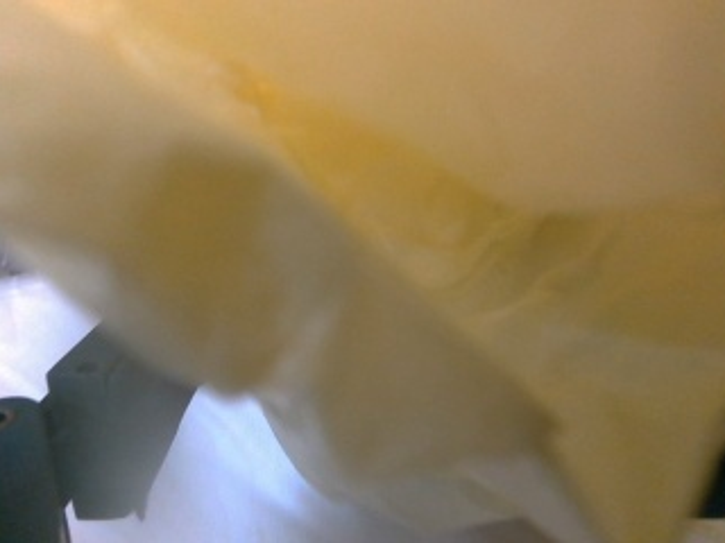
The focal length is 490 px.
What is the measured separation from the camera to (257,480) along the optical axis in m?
0.154

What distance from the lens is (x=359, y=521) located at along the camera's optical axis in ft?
0.461

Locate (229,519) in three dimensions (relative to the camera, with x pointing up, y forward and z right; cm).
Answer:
(-7.5, 14.5, -4.0)

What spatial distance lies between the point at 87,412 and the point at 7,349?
0.572ft

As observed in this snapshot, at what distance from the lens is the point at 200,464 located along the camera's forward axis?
157mm

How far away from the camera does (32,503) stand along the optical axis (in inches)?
1.71

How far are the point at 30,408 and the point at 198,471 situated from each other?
113 millimetres

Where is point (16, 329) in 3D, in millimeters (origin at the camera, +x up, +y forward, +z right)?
(-24, 197, -145)

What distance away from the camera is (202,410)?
0.560 feet

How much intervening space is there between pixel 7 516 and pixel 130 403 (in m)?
0.023

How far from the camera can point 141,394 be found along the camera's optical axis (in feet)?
0.222

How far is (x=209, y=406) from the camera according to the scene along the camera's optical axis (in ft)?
0.565

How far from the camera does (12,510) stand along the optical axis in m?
0.042

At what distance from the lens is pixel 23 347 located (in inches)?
7.52

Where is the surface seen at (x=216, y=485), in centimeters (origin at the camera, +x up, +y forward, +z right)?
(-6.8, 15.2, -4.6)
